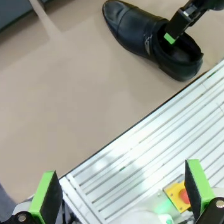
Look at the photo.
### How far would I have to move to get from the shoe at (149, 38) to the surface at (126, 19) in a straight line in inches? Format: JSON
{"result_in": 3.5}

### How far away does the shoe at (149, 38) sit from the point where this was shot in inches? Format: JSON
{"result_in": 17.8}

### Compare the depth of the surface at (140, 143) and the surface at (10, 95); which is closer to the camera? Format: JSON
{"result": "surface at (10, 95)"}

